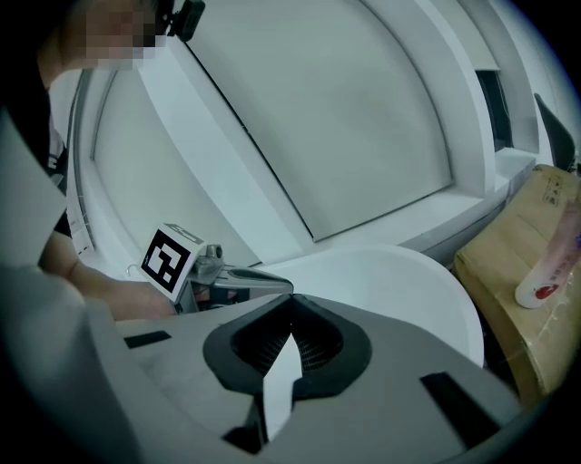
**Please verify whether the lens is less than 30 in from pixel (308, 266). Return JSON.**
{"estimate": true}

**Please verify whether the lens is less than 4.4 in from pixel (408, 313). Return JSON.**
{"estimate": false}

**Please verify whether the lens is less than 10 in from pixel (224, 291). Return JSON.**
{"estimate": true}

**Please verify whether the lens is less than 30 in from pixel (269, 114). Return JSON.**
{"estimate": true}

